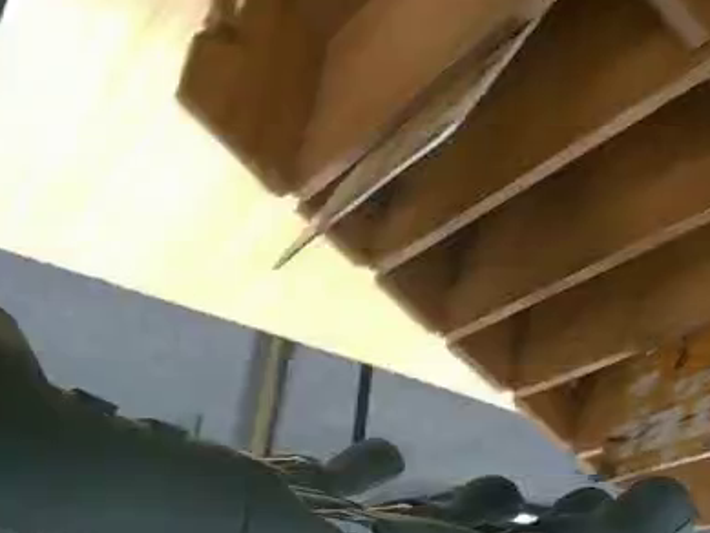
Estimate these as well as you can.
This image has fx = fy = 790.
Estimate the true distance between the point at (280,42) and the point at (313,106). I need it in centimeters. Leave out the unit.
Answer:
1.8
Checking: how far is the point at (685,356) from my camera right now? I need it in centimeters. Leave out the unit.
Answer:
16.5
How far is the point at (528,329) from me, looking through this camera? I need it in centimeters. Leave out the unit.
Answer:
21.1
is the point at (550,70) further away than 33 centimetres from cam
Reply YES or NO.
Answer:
NO
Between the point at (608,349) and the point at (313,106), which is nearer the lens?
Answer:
point at (608,349)
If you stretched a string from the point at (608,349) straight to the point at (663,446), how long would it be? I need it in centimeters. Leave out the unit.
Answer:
3.8
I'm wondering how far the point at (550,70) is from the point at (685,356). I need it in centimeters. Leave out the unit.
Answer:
6.9
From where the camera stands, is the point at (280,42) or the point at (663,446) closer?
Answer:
point at (663,446)
